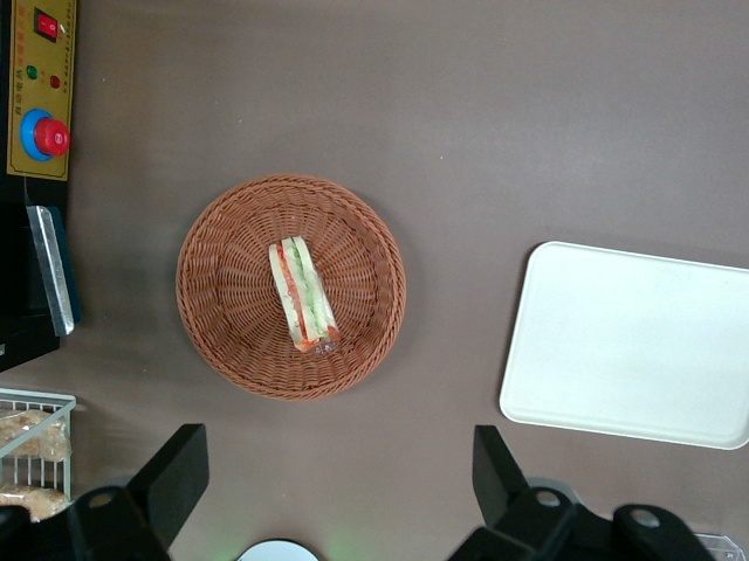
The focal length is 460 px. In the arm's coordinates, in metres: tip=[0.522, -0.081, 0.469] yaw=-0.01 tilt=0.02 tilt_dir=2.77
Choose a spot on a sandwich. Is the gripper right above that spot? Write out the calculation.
Sandwich: at (308, 310)
Where the gripper would land: (373, 272)
Error right in the image: about -0.074 m
Error up in the image: about -0.033 m
Image right, in the arm's axes = (cos(yaw), sin(yaw)) = (cos(-0.01), sin(-0.01)) = (1.000, -0.010)
Image up, in the arm's axes = (-sin(yaw), cos(yaw)) = (0.010, 1.000)
Move = error right * image right + error up * image up = -0.074 * (1.000, -0.010) + (-0.033) * (0.010, 1.000) = (-0.074, -0.032) m
Goal = tip + move = (0.522, -0.081) + (-0.074, -0.032) = (0.448, -0.113) m
Distance to move = sqrt((-0.074)^2 + (-0.032)^2) = 0.081 m
Lined up (within 0.02 m)? 0.081 >= 0.02, so no
